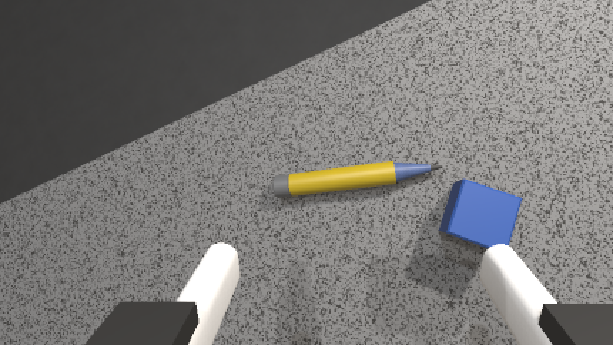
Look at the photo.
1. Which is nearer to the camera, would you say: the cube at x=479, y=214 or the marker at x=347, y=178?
I'd say the cube.
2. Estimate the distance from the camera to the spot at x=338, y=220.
Estimated at 25.6 cm.
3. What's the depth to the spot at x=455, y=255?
The depth is 23.1 cm.
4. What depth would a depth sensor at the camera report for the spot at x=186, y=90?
107.0 cm or so.
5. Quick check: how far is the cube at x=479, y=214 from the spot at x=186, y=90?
Around 104.4 cm.
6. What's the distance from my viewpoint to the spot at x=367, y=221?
Somewhere near 25.1 cm.
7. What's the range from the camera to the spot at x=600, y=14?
22.3 cm, roughly.
